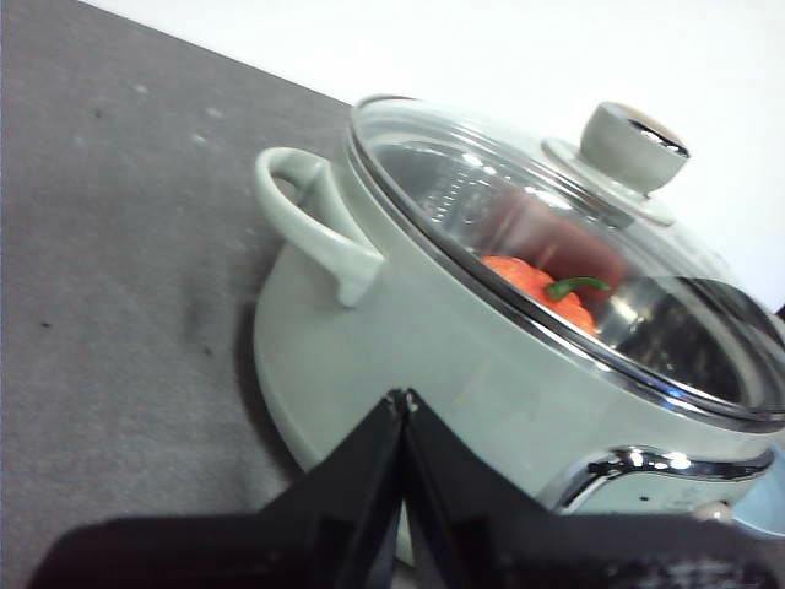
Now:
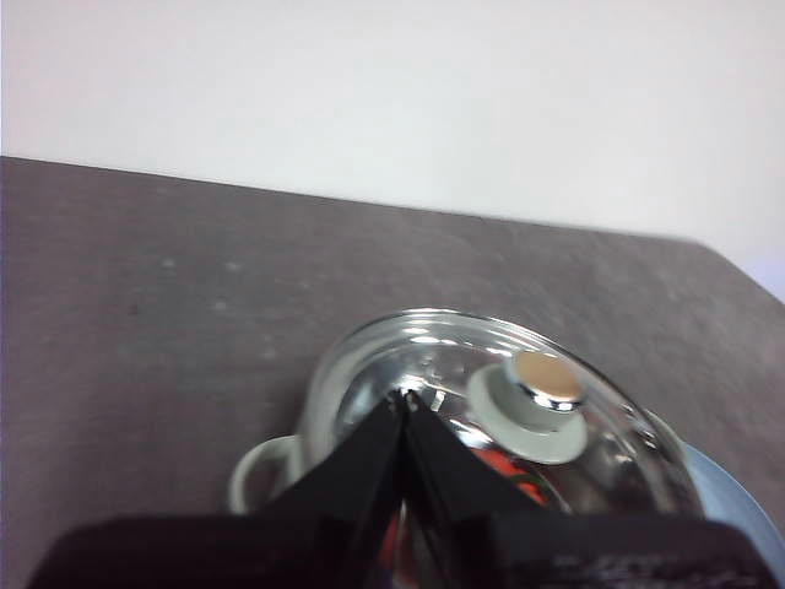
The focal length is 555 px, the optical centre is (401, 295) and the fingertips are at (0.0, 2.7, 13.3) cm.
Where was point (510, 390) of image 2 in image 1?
[614, 126]
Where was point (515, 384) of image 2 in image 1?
[622, 119]
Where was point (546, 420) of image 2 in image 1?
[654, 161]
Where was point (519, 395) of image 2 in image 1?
[625, 129]
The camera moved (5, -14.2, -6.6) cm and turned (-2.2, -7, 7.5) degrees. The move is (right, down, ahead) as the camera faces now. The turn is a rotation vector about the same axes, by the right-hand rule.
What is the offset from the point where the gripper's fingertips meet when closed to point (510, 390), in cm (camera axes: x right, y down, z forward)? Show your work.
Match in image 1: (614, 126)
Lens distortion: small
With the camera's turn undone = (614, 126) rotated by (2.2, 7, -7.5) degrees = (672, 59)
Parallax in y = 59 − 390 = -331 px
Pixels from centre = 59 − 295 = -236 px
Depth = (focal length × move down − pixels from centre × move ahead) / parallax = (555 × (-14.2) − (-236) × (-6.6)) / (-331) = (-7881 − 1557.6) / (-331) = -9438.6 / (-331) = 28.5 cm
Right of the camera = (x − centre x) × depth / focal length = (510 − 401) × 28.5 / 555 = 5.6 cm
Down from the camera = (y − centre y) × depth / focal length = (390 − 295) × 28.5 / 555 = 4.9 cm
Offset = (right, down, depth) − fingertips = (5.6, 4.9, 28.5) − (0.0, 2.7, 13.3) = (5.6, 2.2, 15.2) cm
Would the fingertips close on that exact spot? no
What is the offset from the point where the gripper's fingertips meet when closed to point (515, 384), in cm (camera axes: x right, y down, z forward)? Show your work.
Match in image 1: (622, 119)
Lens distortion: small
With the camera's turn undone = (622, 119) rotated by (2.2, 7, -7.5) degrees = (680, 50)
Parallax in y = 50 − 384 = -334 px
Pixels from centre = 50 − 295 = -245 px
Depth = (focal length × move down − pixels from centre × move ahead) / parallax = (555 × (-14.2) − (-245) × (-6.6)) / (-334) = (-7881 − 1617) / (-334) = -9498 / (-334) = 28.4 cm
Right of the camera = (x − centre x) × depth / focal length = (515 − 401) × 28.4 / 555 = 5.8 cm
Down from the camera = (y − centre y) × depth / focal length = (384 − 295) × 28.4 / 555 = 4.6 cm
Offset = (right, down, depth) − fingertips = (5.8, 4.6, 28.4) − (0.0, 2.7, 13.3) = (5.8, 1.9, 15.1) cm
Would the fingertips close on that exact spot? no
